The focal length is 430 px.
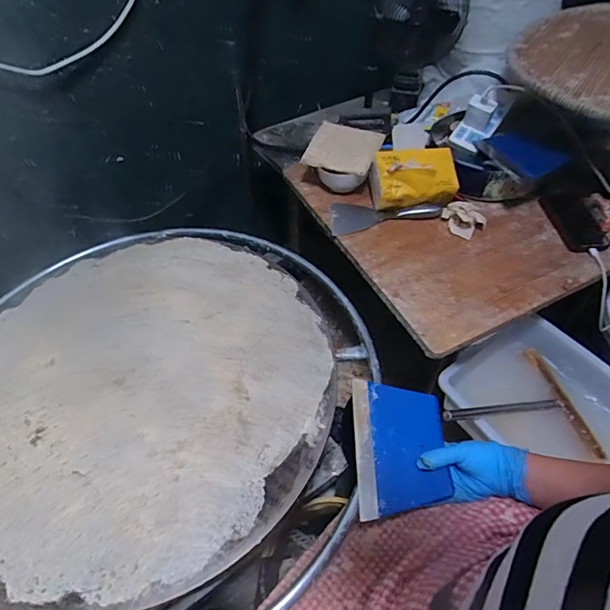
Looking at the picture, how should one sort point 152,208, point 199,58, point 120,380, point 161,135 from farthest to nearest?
point 152,208 → point 161,135 → point 199,58 → point 120,380

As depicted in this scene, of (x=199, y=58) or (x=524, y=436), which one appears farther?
(x=199, y=58)

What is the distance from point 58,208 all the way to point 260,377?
0.740 meters

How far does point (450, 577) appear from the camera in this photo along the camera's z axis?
1.411 feet

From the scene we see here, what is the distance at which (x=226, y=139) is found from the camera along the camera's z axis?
1.160m

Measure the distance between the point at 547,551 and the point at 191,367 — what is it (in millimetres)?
493

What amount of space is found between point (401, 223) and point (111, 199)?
28.84 inches

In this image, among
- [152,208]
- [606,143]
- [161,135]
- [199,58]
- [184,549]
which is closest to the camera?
[184,549]

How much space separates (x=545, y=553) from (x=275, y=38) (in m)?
1.203

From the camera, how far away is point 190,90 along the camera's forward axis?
101.3 centimetres

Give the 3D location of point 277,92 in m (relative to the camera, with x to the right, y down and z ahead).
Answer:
(-0.079, -0.612, 1.235)

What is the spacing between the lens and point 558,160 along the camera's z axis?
0.818m

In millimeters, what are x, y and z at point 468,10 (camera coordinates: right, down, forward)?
(366, -659, 959)

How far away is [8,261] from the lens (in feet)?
3.500

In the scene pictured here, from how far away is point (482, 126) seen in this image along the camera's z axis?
93.5 cm

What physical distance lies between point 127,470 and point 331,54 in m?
1.091

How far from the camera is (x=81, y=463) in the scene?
555 mm

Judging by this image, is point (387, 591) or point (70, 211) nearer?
point (387, 591)

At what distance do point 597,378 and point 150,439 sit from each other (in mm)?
791

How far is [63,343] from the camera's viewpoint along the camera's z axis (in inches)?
26.57

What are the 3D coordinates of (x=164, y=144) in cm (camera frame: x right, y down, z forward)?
(-35.8, -40.9, 109.1)

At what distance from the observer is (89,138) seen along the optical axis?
3.195ft
